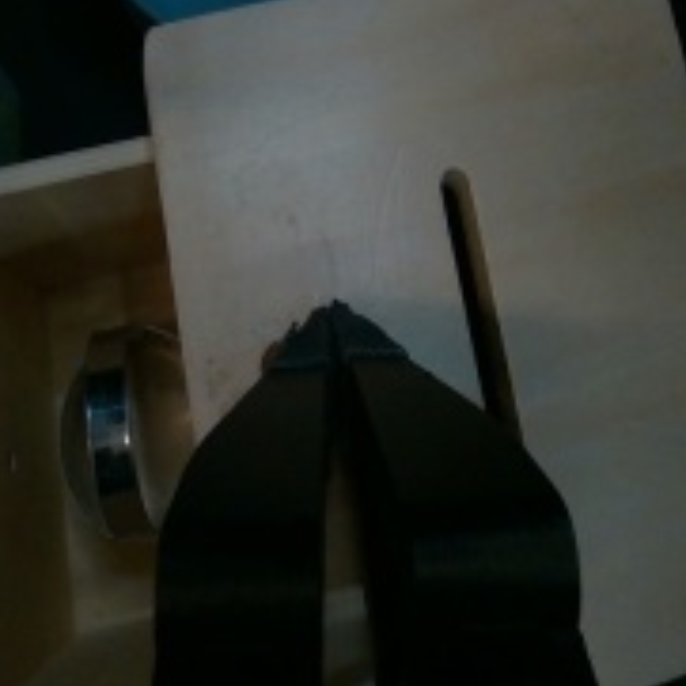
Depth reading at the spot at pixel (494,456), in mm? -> 87 mm
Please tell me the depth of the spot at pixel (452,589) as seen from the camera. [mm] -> 73 mm
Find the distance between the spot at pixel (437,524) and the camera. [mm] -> 75 mm
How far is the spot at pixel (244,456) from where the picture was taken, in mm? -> 88 mm
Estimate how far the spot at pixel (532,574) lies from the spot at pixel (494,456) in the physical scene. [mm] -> 16 mm
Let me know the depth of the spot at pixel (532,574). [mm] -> 74 mm
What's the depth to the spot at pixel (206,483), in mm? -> 82 mm
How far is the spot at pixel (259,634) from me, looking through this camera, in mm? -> 71 mm
